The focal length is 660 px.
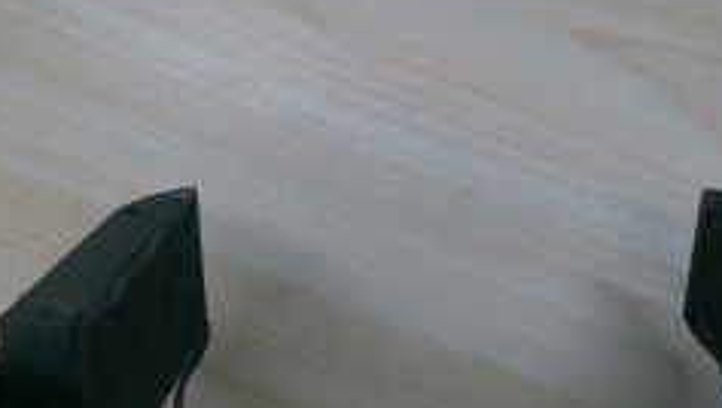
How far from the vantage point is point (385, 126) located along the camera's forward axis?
0.414 ft

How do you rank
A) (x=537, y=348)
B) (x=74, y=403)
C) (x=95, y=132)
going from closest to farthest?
(x=74, y=403), (x=537, y=348), (x=95, y=132)

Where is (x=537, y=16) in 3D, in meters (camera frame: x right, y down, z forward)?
(0.037, -0.039, 0.136)

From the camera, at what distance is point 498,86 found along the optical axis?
12.9 centimetres

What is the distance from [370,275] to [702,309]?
0.05m

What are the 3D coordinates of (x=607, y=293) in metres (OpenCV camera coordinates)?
(0.042, 0.015, 0.111)

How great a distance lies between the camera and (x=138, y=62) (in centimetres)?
13.5

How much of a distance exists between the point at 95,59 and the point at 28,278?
4.6 centimetres

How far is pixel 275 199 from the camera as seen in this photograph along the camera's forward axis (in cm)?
12.1

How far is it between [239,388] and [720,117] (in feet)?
0.33

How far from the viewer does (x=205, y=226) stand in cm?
11.9

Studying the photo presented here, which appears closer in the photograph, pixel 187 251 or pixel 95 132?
pixel 187 251

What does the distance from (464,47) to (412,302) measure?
0.05 meters

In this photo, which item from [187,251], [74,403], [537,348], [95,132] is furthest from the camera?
[95,132]

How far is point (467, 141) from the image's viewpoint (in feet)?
0.41

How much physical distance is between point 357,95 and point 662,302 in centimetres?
6.7

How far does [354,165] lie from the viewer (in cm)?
12.3

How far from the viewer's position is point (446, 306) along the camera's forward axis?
112 millimetres

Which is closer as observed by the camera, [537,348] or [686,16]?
[537,348]

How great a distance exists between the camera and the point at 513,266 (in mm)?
114

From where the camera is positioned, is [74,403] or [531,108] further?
[531,108]

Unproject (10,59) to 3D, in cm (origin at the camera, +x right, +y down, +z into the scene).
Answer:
(-7.1, -3.0, 13.6)

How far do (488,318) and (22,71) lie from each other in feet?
0.34
